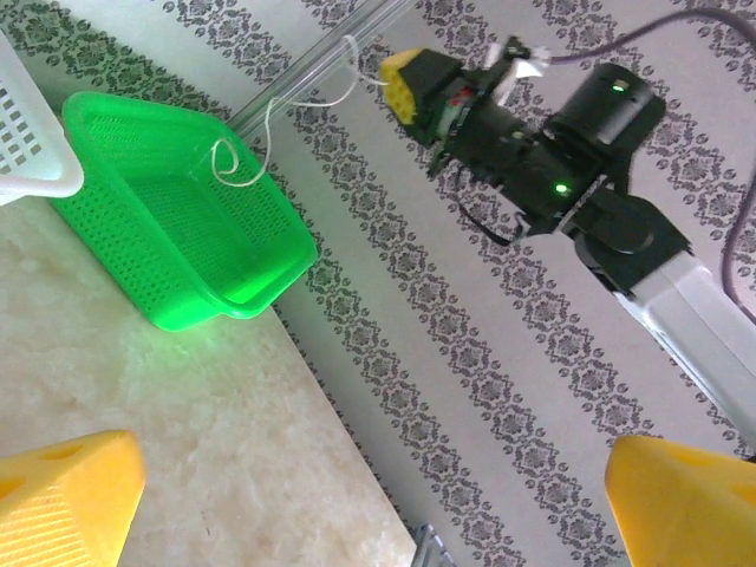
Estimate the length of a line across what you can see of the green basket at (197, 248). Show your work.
Physical span ≈ 26.4 cm
Edges: (81, 92), (261, 311)
Apparent span = √((261 - 81)² + (311 - 92)²) = 283 px
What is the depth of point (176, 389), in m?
0.45
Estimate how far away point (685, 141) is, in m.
0.63
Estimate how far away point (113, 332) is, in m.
0.43
